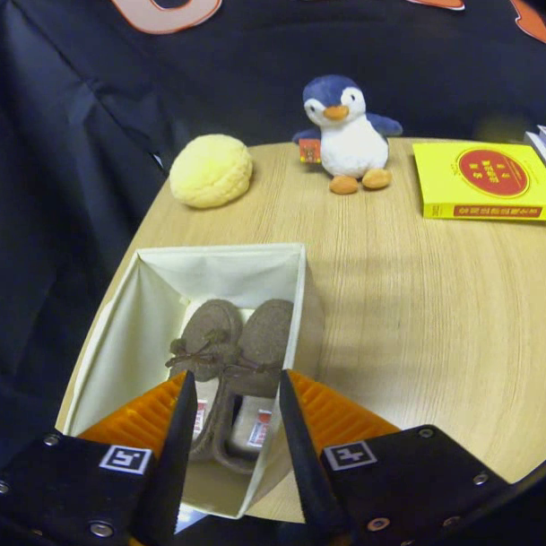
Operator: whats closer to the camera the plush penguin or the table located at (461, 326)
[A] the plush penguin
[B] the table
Robot: B
Operator: whats closer to the camera the yellow fluffy ball or the cream fabric storage box
[A] the cream fabric storage box
[B] the yellow fluffy ball
Robot: A
Operator: What does the yellow fluffy ball measure across?
[A] 337 millimeters
[B] 163 millimeters
[C] 697 millimeters
[D] 79 millimeters
Robot: B
